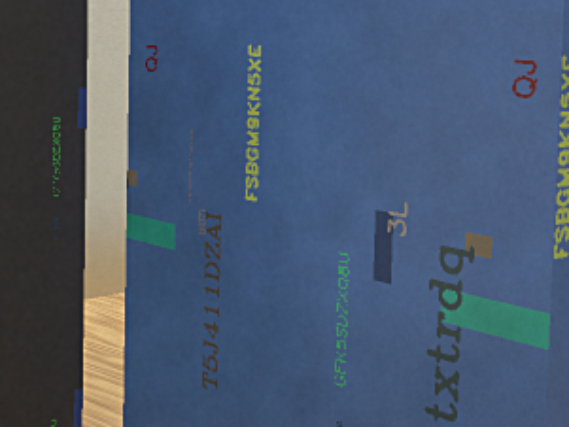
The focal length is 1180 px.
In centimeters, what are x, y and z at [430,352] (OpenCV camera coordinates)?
(4.6, 4.4, 39.4)

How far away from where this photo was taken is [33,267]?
525mm

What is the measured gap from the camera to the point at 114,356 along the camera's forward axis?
75.8 cm

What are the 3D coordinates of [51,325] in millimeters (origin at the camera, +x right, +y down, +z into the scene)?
(-105, 51, 535)

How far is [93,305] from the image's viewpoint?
2.918 ft

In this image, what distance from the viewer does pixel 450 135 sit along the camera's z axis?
380mm

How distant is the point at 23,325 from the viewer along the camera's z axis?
1.727ft

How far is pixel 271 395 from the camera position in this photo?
1.484ft

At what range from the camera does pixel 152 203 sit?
1.630 ft

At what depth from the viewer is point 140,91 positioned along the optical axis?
19.55 inches

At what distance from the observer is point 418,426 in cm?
40.1
